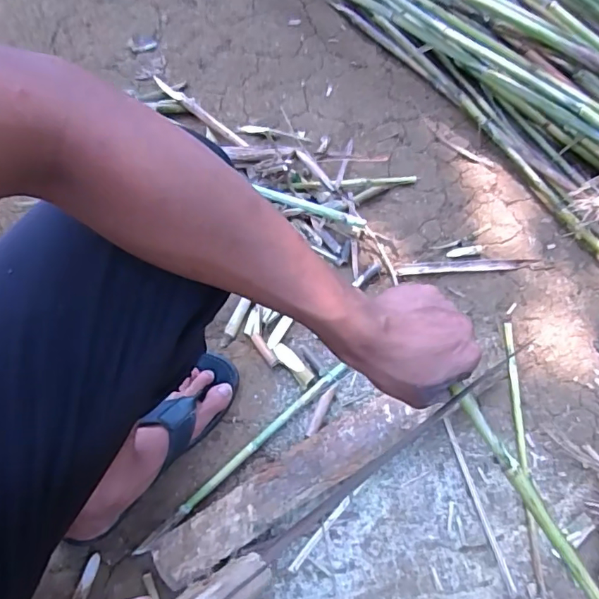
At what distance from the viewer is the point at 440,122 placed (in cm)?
89.0

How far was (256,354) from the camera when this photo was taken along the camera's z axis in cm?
72.1

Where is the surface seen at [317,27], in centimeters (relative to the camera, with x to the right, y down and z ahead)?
(3.4, -52.0, 97.4)

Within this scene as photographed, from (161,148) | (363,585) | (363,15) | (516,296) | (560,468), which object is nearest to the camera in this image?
(161,148)

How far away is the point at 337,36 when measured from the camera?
3.191ft

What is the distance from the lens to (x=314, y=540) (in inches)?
24.85

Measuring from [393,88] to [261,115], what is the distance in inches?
9.61

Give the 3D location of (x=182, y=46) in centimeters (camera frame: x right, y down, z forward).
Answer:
(-21.9, -47.6, 95.6)

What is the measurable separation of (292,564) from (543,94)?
78.1cm

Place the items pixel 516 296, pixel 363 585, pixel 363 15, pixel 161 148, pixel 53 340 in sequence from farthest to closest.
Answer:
pixel 363 15 → pixel 516 296 → pixel 363 585 → pixel 53 340 → pixel 161 148

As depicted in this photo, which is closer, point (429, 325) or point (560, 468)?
point (429, 325)

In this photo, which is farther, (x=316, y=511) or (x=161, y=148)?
(x=316, y=511)

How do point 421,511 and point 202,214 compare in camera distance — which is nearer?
point 202,214

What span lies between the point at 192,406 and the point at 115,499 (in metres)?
0.14

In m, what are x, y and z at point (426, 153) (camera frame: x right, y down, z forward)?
(0.215, -0.246, 0.860)

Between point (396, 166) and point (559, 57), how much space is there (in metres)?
0.29

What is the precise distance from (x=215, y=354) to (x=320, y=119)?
44.8cm

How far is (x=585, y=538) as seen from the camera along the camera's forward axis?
648 mm

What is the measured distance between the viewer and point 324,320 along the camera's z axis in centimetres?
34.1

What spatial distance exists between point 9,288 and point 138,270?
0.287ft

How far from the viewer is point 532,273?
78.4cm

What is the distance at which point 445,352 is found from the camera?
1.245ft

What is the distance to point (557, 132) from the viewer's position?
0.85 m
